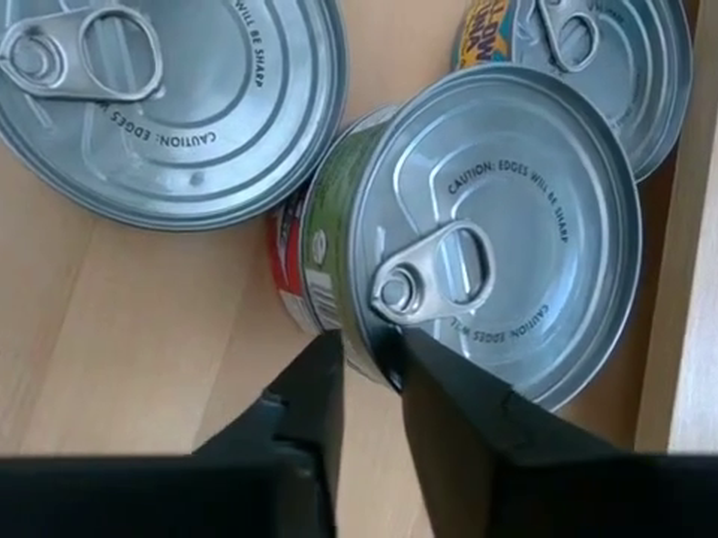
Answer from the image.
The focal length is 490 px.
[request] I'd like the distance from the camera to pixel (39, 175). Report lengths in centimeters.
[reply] 9.9 cm.
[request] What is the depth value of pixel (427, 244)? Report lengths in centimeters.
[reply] It's about 11.0 cm away.
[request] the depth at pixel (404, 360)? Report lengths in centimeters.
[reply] The depth is 9.8 cm.
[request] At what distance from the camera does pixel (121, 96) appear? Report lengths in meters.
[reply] Close to 0.105 m.
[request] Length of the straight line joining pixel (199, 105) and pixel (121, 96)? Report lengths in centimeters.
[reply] Roughly 1.8 cm in a straight line.
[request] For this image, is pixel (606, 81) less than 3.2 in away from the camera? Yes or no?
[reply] No
